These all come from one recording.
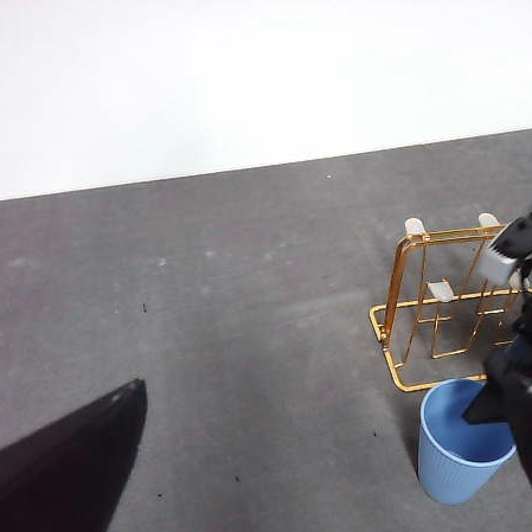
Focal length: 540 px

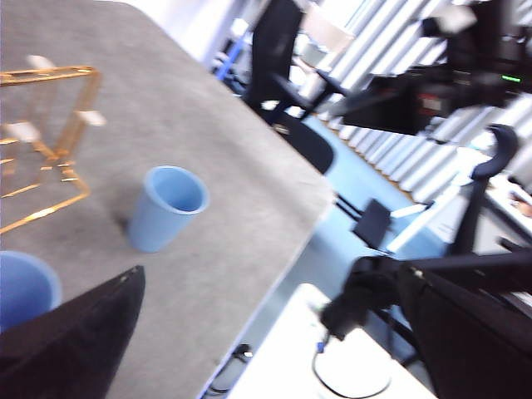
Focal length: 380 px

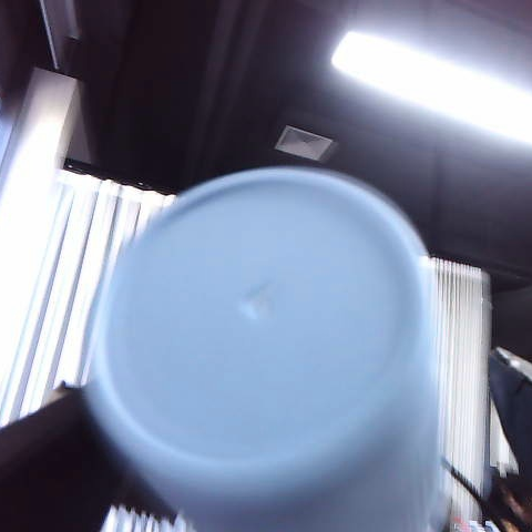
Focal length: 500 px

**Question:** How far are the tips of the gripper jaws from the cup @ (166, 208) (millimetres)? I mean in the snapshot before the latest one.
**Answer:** The fingertips are 363 millimeters from the cup @ (166, 208).

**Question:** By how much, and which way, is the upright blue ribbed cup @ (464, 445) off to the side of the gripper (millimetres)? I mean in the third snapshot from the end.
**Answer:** Estimate: 134 millimeters to the right.

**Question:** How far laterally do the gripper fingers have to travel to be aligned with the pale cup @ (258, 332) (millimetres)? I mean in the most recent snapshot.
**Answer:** Just about 11 millimeters to the left.

